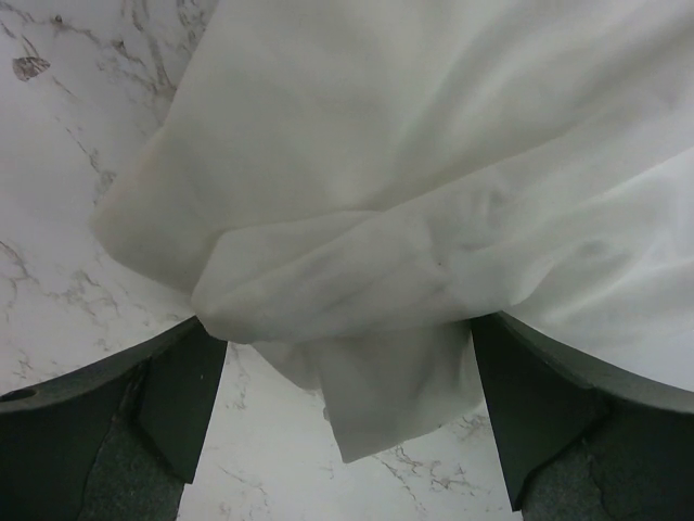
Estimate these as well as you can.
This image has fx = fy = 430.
Range to the spot at (165, 237)? [cm]
Approximately 12.6 cm.
Is the gap between the camera and the spot at (159, 203) smaller than 8 cm? True or false?
False.
The spot at (620, 27) — depth? [cm]
Approximately 10.5 cm.
Along the viewing direction, how far away is the spot at (502, 397)? [cm]
Approximately 11.9 cm.
